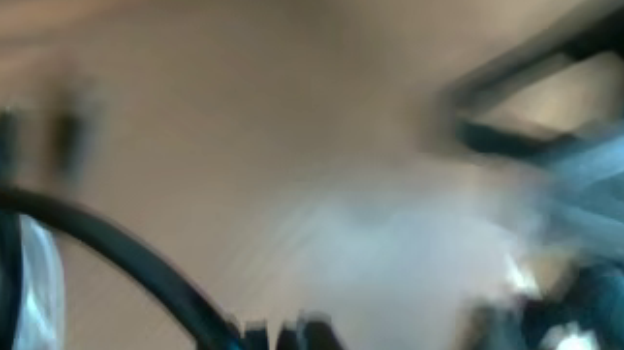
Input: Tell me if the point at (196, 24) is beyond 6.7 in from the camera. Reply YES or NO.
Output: YES
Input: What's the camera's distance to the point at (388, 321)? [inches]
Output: Estimated at 18.9 in.
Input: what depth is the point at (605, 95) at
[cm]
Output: Depth: 18.7 cm.
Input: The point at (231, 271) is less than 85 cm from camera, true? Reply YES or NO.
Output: YES
